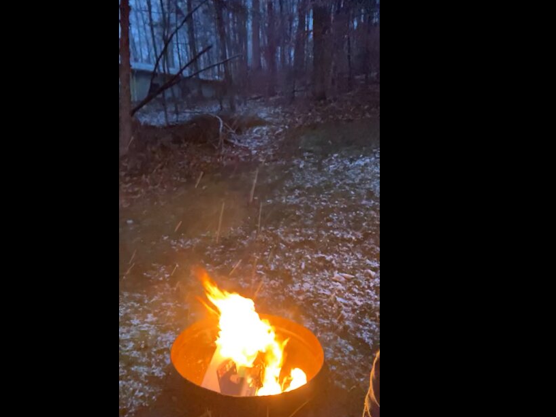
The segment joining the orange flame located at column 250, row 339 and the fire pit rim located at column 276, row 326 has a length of 0.16m.
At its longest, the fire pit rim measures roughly 0.67m.
